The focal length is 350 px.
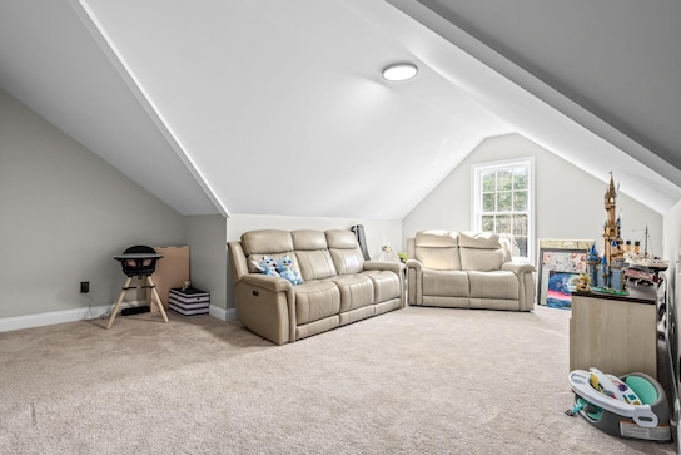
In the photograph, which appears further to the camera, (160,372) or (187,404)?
(160,372)

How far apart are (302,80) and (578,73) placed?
222cm

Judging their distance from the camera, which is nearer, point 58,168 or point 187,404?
point 187,404

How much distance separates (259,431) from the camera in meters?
1.78

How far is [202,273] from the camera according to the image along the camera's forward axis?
167 inches

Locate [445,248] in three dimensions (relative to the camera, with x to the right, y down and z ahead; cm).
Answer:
(153, 32, 518)

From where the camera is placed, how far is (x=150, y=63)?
8.13 feet

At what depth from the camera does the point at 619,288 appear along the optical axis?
258 cm

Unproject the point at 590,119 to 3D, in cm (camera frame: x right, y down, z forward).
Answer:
(95, -41, 137)

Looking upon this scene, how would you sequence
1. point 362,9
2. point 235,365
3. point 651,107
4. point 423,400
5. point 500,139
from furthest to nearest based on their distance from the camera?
point 500,139 > point 235,365 > point 423,400 > point 362,9 > point 651,107

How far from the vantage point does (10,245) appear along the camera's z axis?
3.37 m

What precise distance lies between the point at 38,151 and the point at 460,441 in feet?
14.9

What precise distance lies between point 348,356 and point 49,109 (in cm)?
372

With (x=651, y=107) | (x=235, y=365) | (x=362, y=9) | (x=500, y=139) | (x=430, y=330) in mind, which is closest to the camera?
(x=651, y=107)

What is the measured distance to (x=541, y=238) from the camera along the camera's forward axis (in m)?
5.22

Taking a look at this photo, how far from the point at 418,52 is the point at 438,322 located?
2.84m

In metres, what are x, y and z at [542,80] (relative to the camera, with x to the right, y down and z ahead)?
(0.71, -0.52, 1.27)

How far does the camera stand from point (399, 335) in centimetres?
343

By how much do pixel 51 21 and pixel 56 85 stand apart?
2.74 ft

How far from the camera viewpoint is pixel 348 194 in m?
4.91

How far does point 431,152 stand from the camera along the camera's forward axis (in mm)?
5117

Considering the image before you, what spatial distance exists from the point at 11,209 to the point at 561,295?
645cm

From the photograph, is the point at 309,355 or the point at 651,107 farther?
the point at 309,355
